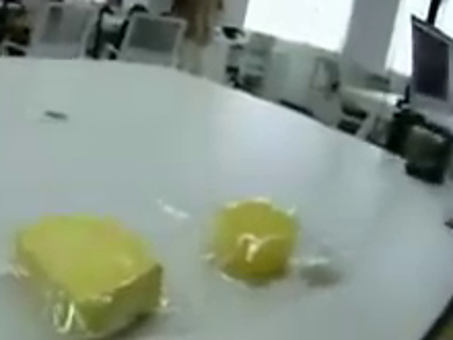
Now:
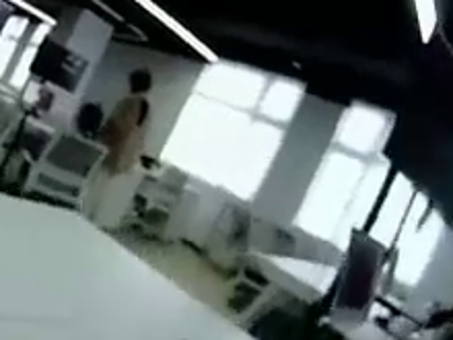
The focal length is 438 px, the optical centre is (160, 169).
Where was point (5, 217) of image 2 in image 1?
[93, 71]
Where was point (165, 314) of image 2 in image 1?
[250, 107]
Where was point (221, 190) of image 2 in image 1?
[308, 47]
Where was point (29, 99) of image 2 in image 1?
out of view
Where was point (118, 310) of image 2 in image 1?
[208, 113]
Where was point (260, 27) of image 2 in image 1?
out of view
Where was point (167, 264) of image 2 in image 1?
hidden
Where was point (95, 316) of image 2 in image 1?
[187, 116]
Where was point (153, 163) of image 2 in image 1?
[237, 33]
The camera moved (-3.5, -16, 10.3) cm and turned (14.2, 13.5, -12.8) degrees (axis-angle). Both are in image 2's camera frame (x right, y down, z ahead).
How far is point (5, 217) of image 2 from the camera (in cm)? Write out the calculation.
In image 1: (93, 71)
Lens distortion: too large to triangulate
Depth by eye: about 101.2 cm
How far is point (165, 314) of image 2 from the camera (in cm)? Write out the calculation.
In image 1: (250, 107)
Lens distortion: too large to triangulate
Depth by eye: about 89.7 cm
